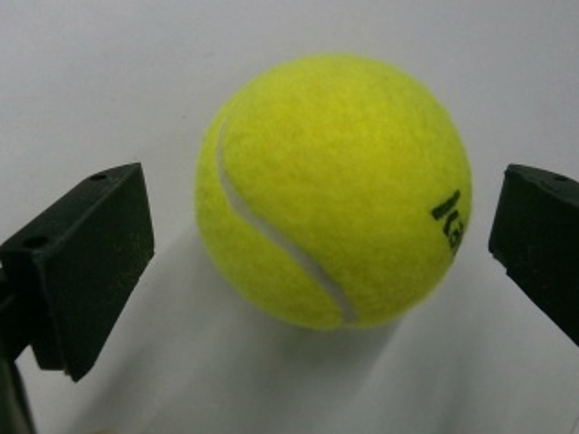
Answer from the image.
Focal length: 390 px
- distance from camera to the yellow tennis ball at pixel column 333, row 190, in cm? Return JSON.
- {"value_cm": 6.9}
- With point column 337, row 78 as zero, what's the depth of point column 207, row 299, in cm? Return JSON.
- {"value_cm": 4.4}
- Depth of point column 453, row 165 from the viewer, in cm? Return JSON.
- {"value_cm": 7.6}
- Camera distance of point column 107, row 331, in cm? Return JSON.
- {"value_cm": 7.7}
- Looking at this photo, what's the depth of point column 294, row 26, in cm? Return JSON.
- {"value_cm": 15.9}
